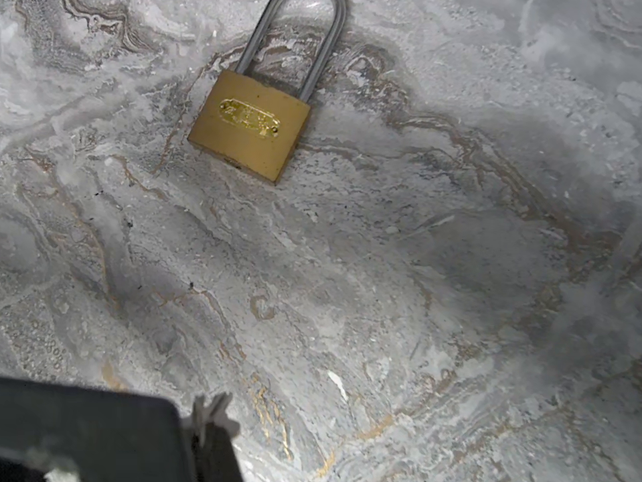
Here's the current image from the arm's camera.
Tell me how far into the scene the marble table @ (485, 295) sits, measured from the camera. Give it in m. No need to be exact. About 0.25 metres.
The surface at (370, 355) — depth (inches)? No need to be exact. That's 10 inches.
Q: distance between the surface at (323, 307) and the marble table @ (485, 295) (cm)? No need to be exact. Around 8 centimetres, point to point.
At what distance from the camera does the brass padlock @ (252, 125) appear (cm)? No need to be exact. Maybe 24 centimetres.
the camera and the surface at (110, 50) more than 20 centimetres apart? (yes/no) yes
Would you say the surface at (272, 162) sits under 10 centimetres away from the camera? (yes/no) no
